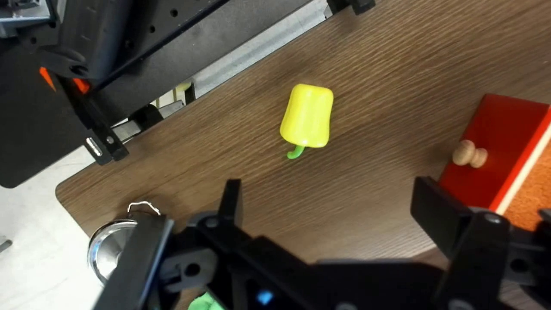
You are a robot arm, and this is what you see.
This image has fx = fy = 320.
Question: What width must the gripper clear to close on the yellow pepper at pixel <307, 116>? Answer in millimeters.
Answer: Close to 47 mm.

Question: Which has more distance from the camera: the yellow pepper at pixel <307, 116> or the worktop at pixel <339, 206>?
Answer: The worktop, it's more distant.

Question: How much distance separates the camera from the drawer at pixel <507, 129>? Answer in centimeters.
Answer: About 26.3 cm from the camera.

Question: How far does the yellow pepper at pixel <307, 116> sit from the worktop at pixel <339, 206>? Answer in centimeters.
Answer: About 12.0 cm, straight-line.

